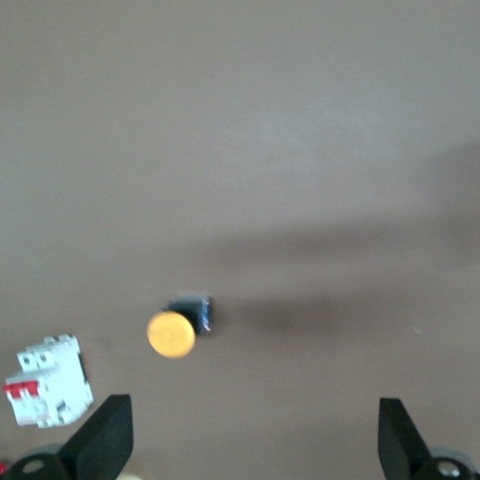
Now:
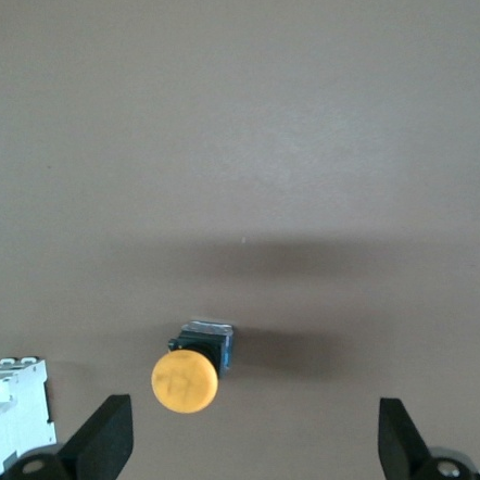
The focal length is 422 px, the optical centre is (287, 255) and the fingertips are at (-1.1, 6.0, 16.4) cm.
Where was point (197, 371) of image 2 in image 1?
[178, 326]
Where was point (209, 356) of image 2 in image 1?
[188, 317]
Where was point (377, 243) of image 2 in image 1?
[310, 223]
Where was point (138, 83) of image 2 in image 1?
[117, 123]
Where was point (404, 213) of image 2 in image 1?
[326, 197]
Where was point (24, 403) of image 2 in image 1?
[66, 368]
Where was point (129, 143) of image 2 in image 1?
[116, 169]
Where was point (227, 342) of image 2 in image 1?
[204, 307]
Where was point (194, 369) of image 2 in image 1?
[176, 325]
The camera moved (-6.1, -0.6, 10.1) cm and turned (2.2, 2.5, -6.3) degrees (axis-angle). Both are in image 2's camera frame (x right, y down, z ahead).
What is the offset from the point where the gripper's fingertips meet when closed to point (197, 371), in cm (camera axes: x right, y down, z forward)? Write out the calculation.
Match in image 1: (178, 326)
Lens distortion: small
Without the rotation = (178, 326) rotated by (-2.2, -2.5, 6.3) degrees = (149, 330)
Parallax in x = 149 - 197 = -48 px
Pixels from centre = 149 - 287 = -138 px
Depth = (focal length * move right - pixels from centre * move ahead) / parallax = (422 * (-6.1) - (-138) * 10.1) / (-48) = (-2574.2 - (-1393.8)) / (-48) = -1180.4 / (-48) = 24.6 cm
Right of the camera = (x - centre x) * depth / focal length = (197 - 287) * 24.6 / 422 = -5.2 cm
Down from the camera = (y - centre y) * depth / focal length = (371 - 255) * 24.6 / 422 = 6.8 cm
Offset = (right, down, depth) - fingertips = (-5.2, 6.8, 24.6) - (-1.1, 6.0, 16.4) = (-4.1, 0.8, 8.2) cm
Between the fingers? no
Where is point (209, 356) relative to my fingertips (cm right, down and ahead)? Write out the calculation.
Match in image 1: (188, 317)
Lens distortion: small
Without the rotation = (188, 317) rotated by (-2.2, -2.5, 6.3) degrees = (160, 322)
Parallax in x = 160 - 209 = -49 px
Pixels from centre = 160 - 287 = -127 px
Depth = (focal length * move right - pixels from centre * move ahead) / parallax = (422 * (-6.1) - (-127) * 10.1) / (-49) = (-2574.2 - (-1282.7)) / (-49) = -1291.5 / (-49) = 26.4 cm
Right of the camera = (x - centre x) * depth / focal length = (209 - 287) * 26.4 / 422 = -4.9 cm
Down from the camera = (y - centre y) * depth / focal length = (356 - 255) * 26.4 / 422 = 6.3 cm
Offset = (right, down, depth) - fingertips = (-4.9, 6.3, 26.4) - (-1.1, 6.0, 16.4) = (-3.8, 0.3, 10.0) cm
Between the fingers? no
